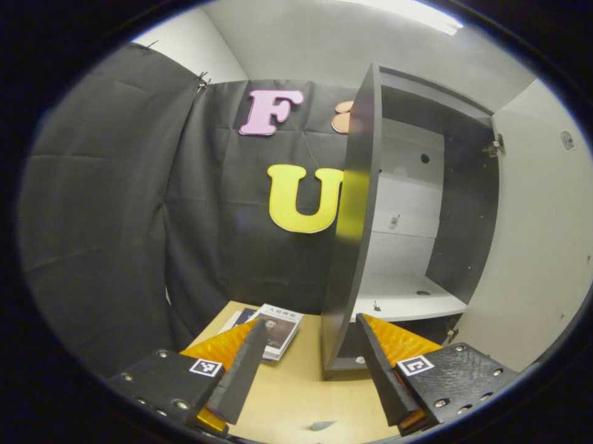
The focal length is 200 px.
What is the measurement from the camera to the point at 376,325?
0.113 metres

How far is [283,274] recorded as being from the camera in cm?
90.8

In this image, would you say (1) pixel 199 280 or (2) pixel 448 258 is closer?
(2) pixel 448 258

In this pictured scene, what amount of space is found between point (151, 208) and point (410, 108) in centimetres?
117.0

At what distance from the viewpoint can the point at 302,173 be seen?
87.4cm

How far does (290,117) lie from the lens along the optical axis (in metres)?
0.878

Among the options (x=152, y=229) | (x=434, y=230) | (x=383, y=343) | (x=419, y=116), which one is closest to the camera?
(x=383, y=343)

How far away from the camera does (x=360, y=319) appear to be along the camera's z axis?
126mm

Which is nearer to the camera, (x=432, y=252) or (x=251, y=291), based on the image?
(x=432, y=252)

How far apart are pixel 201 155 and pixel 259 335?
39.29 inches

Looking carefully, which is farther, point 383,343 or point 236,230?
point 236,230

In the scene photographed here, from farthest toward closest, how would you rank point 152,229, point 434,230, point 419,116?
point 152,229 > point 434,230 > point 419,116

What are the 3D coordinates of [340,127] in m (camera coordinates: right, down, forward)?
(0.210, -0.533, 0.854)

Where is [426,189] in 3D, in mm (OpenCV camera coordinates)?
(455, -133, 579)

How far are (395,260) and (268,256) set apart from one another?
22.01 inches

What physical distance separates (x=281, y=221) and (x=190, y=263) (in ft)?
1.760

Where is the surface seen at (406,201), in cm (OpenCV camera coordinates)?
(36.9, -7.9, 58.7)

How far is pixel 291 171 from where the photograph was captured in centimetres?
87.9

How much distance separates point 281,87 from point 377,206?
916mm

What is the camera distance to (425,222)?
0.590m

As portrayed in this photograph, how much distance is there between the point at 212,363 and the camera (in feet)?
0.223

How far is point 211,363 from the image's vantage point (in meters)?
0.067

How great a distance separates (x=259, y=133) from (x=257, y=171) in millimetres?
234
